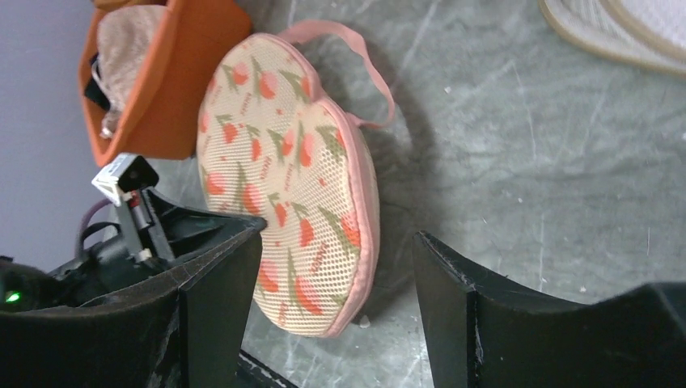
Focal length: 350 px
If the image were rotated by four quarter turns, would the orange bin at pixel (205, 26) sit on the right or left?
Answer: Left.
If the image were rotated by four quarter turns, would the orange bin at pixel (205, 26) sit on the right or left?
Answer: Left.
